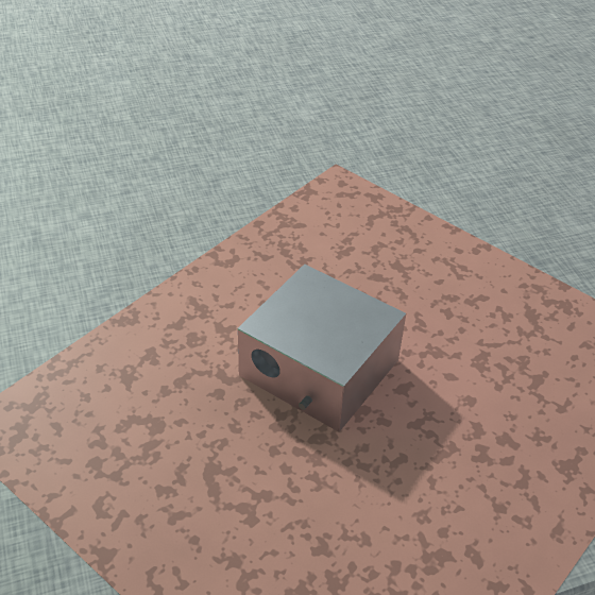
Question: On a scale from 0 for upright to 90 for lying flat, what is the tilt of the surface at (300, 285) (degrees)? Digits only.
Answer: 90

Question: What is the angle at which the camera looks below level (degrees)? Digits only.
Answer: 44

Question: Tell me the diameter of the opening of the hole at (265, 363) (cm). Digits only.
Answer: 2.1

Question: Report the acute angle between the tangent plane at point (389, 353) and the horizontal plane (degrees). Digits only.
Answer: 90

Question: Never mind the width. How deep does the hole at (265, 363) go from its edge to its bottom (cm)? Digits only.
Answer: 0.8

